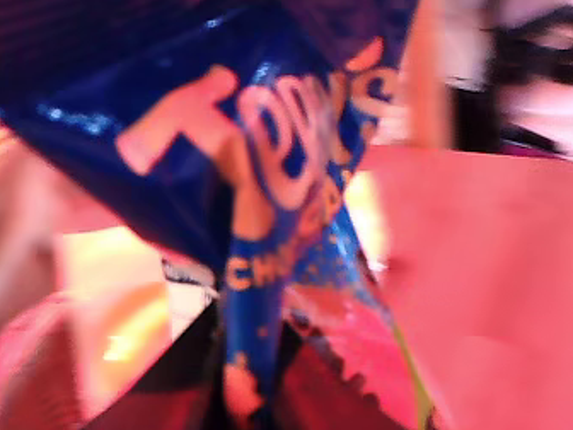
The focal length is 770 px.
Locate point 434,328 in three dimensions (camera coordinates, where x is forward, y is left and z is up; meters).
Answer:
(0.494, -0.090, -0.069)

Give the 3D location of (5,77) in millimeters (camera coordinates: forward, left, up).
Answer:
(83, 31, 15)

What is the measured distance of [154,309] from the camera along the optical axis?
286 mm

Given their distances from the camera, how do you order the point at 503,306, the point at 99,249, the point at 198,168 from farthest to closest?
the point at 503,306 > the point at 99,249 > the point at 198,168

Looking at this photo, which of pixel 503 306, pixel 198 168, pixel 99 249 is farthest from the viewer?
pixel 503 306

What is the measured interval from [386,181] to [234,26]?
1.799 feet

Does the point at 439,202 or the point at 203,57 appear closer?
the point at 203,57

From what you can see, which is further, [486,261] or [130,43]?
[486,261]

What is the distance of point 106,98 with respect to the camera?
0.289 ft

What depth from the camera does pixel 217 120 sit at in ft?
0.29

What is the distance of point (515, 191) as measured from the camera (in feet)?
1.95

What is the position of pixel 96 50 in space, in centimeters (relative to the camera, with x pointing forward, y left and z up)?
(8.7, 2.2, 1.9)

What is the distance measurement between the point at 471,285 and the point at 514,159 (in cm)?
15.4

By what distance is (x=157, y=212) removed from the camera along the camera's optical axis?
90 mm

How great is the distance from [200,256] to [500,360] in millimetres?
402

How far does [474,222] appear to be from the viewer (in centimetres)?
57.2

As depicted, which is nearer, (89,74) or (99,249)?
(89,74)

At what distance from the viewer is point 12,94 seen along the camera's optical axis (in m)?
0.08

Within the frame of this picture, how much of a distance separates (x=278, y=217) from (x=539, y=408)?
380 mm

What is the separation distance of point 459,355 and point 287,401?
0.39 m

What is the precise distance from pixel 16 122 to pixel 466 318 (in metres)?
0.44

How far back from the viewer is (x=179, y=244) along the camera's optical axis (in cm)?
9.3

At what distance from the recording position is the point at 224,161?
0.09 m
